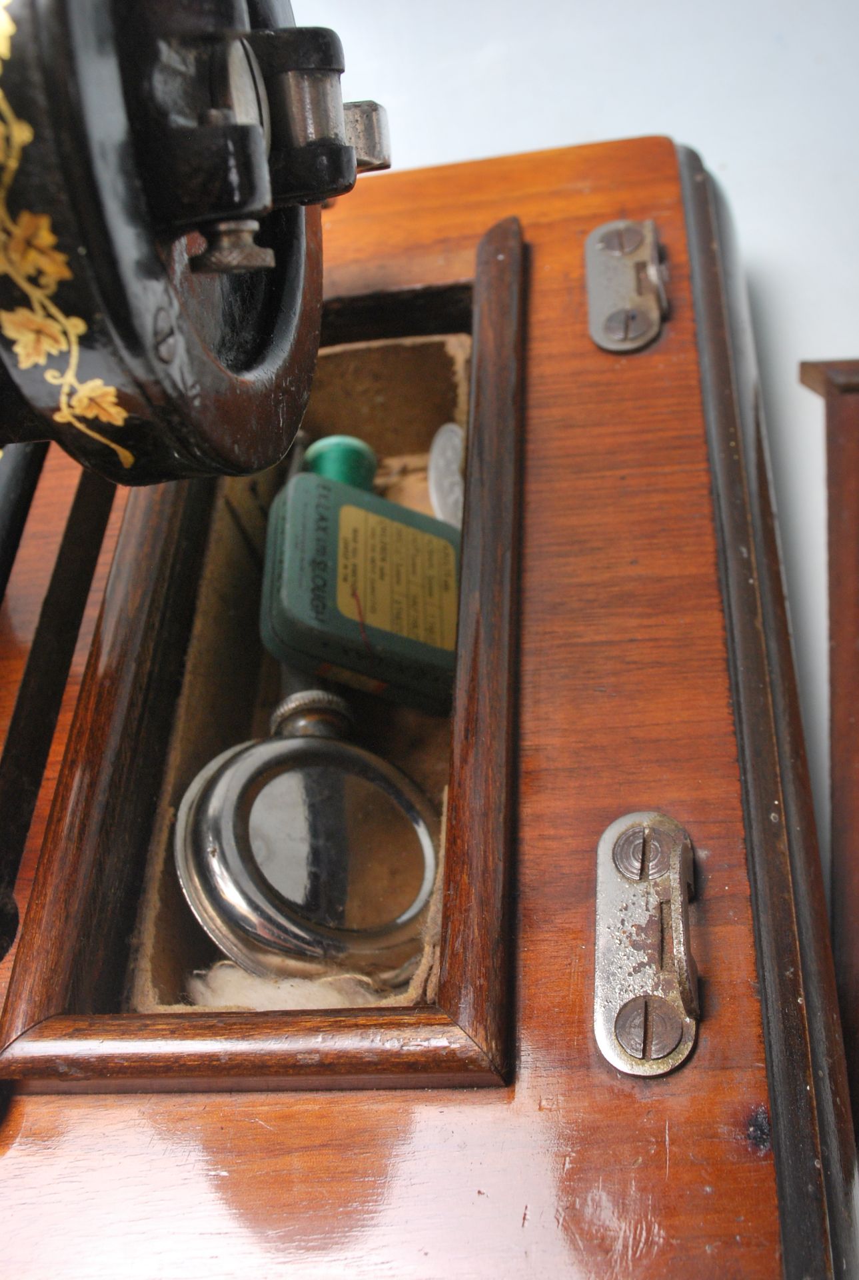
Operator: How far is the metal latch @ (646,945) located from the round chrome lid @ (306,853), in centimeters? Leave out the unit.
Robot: 8.5
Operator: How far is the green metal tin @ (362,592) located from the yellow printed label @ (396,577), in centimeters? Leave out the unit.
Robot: 1.1
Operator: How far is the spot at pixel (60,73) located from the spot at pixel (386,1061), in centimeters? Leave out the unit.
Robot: 16.0
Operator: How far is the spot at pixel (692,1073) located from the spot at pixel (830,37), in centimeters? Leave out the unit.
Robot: 34.3
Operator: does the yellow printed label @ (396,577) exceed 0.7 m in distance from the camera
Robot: No
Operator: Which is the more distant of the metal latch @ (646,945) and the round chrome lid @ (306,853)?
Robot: round chrome lid
